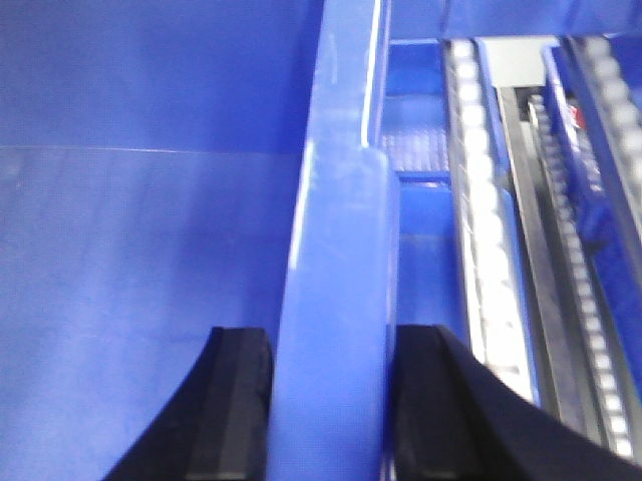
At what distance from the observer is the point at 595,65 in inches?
20.86

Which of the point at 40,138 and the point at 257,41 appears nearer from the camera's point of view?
the point at 257,41

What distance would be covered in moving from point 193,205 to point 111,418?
127 mm

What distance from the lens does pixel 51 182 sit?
328 mm

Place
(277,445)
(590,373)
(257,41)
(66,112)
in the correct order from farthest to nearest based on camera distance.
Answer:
1. (590,373)
2. (66,112)
3. (257,41)
4. (277,445)

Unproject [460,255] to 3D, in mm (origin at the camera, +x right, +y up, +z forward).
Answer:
(113, -25, 394)

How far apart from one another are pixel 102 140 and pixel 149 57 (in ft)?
0.306

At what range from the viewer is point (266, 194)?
312mm

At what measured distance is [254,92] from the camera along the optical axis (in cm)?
27.3

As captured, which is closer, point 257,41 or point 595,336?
point 257,41

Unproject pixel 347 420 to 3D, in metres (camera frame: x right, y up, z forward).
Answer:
(0.005, -0.037, 0.094)

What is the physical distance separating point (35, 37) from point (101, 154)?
95mm

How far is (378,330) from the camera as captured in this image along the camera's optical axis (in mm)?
102

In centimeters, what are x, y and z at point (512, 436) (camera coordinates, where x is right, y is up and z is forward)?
(2.7, -3.0, 7.0)

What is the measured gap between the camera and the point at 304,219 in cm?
11.9

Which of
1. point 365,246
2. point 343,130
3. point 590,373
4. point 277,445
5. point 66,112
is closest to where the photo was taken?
point 277,445

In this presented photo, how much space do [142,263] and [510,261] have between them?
0.284 meters

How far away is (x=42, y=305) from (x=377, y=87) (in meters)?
0.242

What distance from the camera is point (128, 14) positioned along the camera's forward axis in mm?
236

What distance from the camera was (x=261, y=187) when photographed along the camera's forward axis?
314 millimetres

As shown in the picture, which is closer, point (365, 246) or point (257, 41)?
point (365, 246)

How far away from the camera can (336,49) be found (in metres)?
0.160

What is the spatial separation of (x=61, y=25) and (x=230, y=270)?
15.2cm
